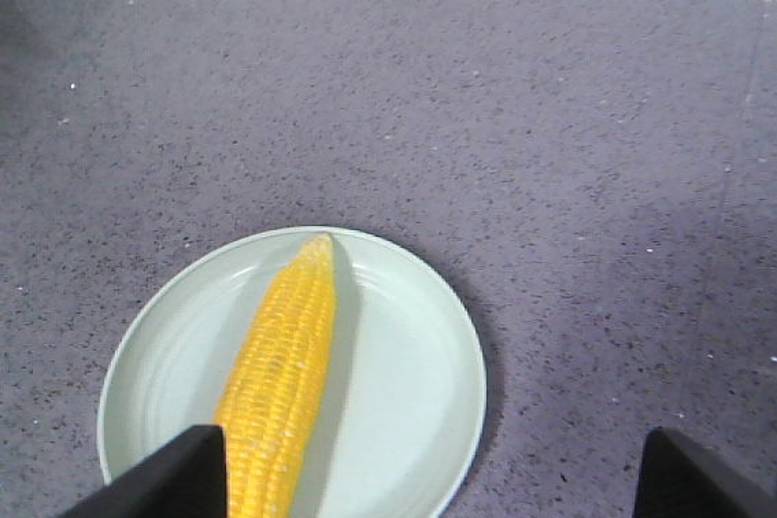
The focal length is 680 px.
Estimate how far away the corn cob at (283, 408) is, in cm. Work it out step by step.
Real size ≈ 4.5 cm
Opposite edges: (225, 392), (316, 418)
Size in the image = √((316 − 225)² + (418 − 392)²) = 95 px
Distance from the camera = focal length × real size ÷ size in the image = 680 × 4.5 ÷ 95 = 32.2 cm
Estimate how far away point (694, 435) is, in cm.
36.1
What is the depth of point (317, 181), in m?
0.443
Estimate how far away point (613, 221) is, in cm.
42.4
